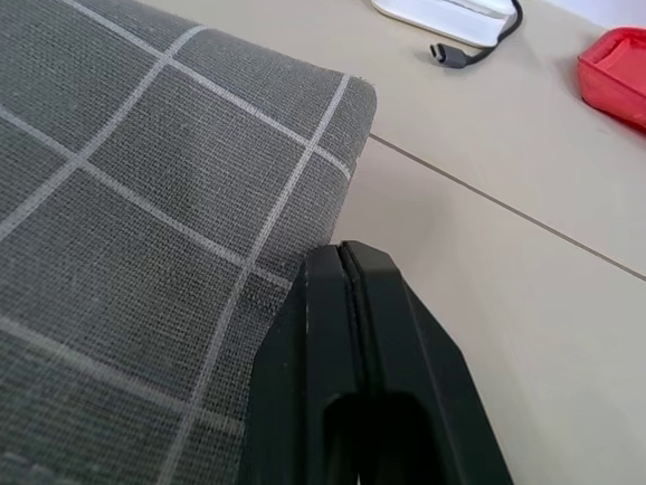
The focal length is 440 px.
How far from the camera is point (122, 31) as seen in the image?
10.3 cm

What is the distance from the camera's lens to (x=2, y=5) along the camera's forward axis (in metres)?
0.094

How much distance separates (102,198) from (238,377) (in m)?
0.043

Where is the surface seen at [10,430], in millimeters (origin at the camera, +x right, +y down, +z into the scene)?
(-44, 27, 61)

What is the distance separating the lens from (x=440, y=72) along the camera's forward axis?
0.271 m

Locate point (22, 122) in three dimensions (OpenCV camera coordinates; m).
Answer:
(-0.058, -0.023, 0.083)

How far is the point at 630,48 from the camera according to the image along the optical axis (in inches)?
15.22

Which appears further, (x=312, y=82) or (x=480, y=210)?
(x=480, y=210)

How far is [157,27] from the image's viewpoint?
0.357ft

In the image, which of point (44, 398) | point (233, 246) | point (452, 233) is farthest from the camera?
point (452, 233)

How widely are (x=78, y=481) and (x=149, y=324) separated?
24 mm

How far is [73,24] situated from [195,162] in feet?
0.148

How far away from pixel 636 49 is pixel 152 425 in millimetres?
485

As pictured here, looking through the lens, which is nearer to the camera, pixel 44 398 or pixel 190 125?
pixel 44 398

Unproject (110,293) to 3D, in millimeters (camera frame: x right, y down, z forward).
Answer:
(-37, 9, 76)

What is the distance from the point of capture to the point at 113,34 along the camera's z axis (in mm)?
102

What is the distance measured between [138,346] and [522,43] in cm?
39.0

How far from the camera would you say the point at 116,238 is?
8.1 centimetres

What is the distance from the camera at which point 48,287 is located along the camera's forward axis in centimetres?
7.1

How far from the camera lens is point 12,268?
69mm

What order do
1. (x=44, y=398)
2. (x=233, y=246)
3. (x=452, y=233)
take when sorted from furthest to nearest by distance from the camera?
1. (x=452, y=233)
2. (x=233, y=246)
3. (x=44, y=398)

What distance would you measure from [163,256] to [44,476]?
0.039 m
